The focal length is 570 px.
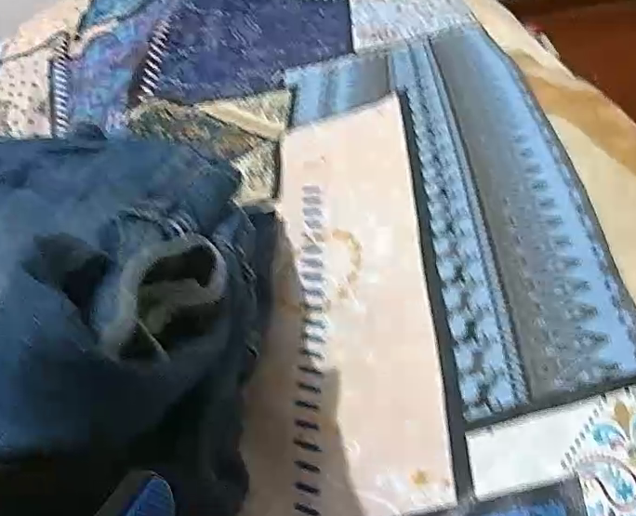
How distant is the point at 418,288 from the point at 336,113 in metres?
0.21

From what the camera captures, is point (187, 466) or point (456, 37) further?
point (456, 37)

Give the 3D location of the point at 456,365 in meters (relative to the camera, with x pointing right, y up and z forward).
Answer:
(0.056, -0.044, 0.225)

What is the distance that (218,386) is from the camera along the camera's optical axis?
22.1cm

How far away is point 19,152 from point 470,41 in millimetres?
355

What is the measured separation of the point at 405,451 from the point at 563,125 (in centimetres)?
21.4

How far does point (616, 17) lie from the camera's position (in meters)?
1.36

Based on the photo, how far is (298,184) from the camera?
367 millimetres

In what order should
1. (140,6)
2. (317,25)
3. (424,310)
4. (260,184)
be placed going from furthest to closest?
1. (140,6)
2. (317,25)
3. (260,184)
4. (424,310)

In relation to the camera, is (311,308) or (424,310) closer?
(424,310)

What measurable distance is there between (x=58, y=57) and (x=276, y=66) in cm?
33.9

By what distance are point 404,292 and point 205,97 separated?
1.116 feet

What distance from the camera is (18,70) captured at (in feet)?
2.19

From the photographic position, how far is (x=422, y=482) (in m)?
0.20

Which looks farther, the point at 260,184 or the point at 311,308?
the point at 260,184

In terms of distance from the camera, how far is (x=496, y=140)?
1.024ft

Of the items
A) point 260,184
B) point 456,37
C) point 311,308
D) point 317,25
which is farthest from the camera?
point 317,25

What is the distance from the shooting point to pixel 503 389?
0.21m

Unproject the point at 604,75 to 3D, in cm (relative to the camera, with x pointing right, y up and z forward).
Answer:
(66.3, 45.4, 119.9)

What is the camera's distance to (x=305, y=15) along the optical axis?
0.59 meters

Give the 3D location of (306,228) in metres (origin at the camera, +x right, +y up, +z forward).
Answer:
(-0.007, 0.017, 0.335)

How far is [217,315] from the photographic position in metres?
0.23

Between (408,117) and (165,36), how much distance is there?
0.32 meters
